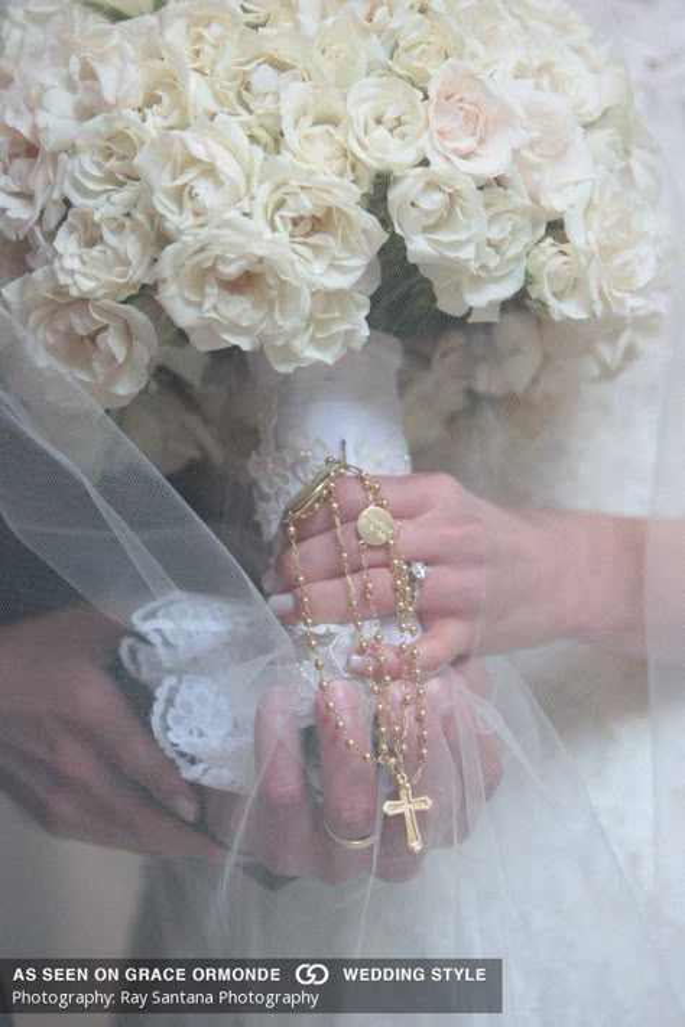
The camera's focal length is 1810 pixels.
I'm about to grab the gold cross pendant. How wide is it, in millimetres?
19

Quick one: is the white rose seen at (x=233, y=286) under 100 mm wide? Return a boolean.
True

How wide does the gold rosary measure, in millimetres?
49

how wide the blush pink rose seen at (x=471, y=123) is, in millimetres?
52

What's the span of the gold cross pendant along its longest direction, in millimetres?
29

